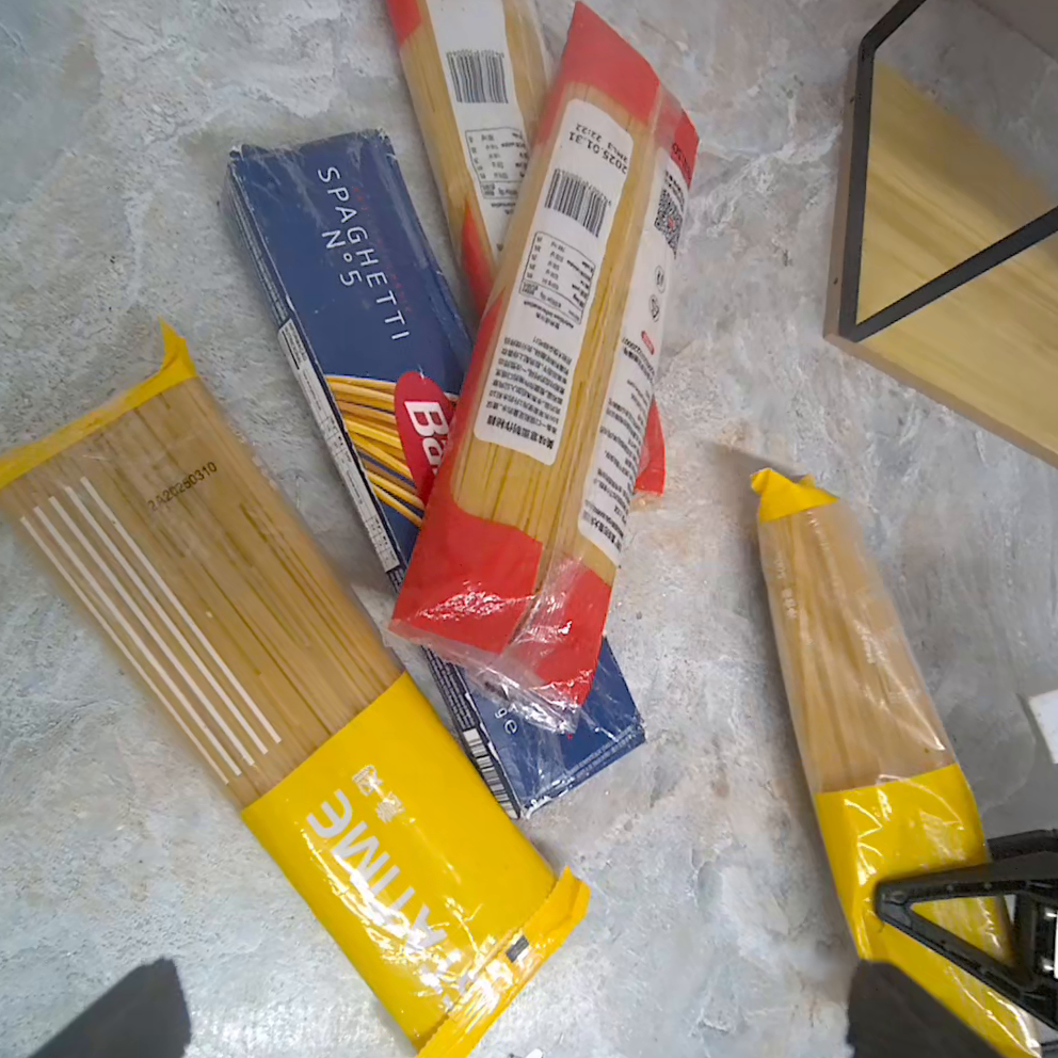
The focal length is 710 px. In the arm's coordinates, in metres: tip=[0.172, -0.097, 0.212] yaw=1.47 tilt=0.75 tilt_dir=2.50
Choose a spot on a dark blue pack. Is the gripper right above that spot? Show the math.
Dark blue pack: pixel (346, 274)
Spot straight below the gripper: (311, 802)
Offset right in the picture: about 0.004 m
Offset up in the picture: about 0.186 m
Picture right, in the arm's axes = (cos(yaw), sin(yaw)) = (cos(1.47), sin(1.47)) = (0.101, 0.995)
Picture up, in the arm's axes = (-sin(yaw), cos(yaw)) = (-0.995, 0.101)
Move = offset right * picture right + offset up * picture up = 0.004 * (0.101, 0.995) + 0.186 * (-0.995, 0.101) = (-0.185, 0.023) m
Goal = tip + move = (0.172, -0.097) + (-0.185, 0.023) = (-0.013, -0.074) m
Length of the move = sqrt((-0.185)^2 + 0.023^2) = 0.186 m
Lined up (within 0.02 m)? 0.186 >= 0.02, so no
